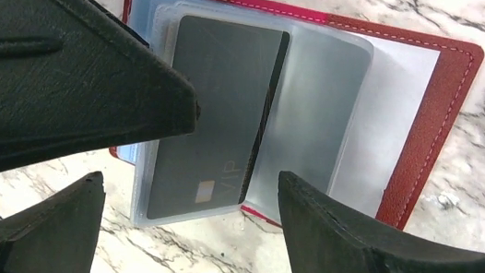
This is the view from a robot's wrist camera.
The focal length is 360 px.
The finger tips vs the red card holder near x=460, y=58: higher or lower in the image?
lower
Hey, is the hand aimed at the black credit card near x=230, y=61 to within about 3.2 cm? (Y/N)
N
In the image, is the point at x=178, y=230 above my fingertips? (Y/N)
N
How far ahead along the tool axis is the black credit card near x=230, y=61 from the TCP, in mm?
25 mm
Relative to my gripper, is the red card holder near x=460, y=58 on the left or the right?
right
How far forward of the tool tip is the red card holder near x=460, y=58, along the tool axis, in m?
0.03 m
